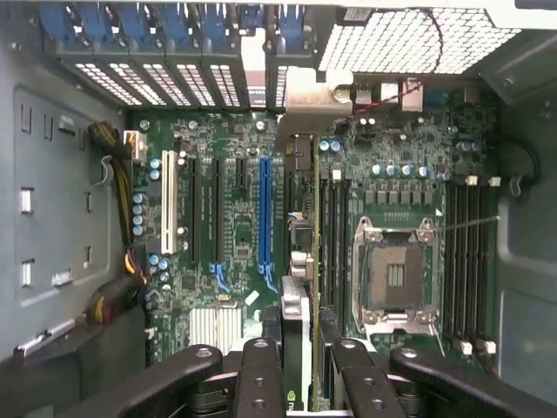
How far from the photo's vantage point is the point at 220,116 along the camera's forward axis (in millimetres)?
298

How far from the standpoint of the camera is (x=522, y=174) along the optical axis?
0.907 feet

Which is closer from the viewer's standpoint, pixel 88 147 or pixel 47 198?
pixel 47 198

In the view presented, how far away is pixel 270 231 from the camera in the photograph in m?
0.298

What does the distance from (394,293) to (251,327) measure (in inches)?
5.09

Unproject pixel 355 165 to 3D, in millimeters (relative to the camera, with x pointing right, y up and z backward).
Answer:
(68, 42, -299)

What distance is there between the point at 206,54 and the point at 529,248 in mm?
279

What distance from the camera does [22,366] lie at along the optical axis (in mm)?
164

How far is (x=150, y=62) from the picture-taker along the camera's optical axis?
19.9cm

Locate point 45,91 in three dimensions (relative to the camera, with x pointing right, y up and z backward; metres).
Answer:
(-0.132, 0.070, -0.193)

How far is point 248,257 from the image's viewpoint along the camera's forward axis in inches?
11.79

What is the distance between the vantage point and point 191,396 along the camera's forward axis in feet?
0.299

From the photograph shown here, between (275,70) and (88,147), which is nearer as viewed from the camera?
(275,70)

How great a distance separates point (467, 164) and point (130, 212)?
29.7 centimetres

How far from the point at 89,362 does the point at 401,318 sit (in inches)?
9.39

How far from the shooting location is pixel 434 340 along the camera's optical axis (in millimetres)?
303

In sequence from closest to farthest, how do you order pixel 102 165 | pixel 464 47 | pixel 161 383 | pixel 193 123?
pixel 161 383, pixel 464 47, pixel 102 165, pixel 193 123

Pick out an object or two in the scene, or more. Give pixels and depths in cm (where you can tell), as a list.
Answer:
- gpu (301, 262)
- open processor socket (392, 274): 30.2 cm
- motherboard (234, 253): 29.9 cm
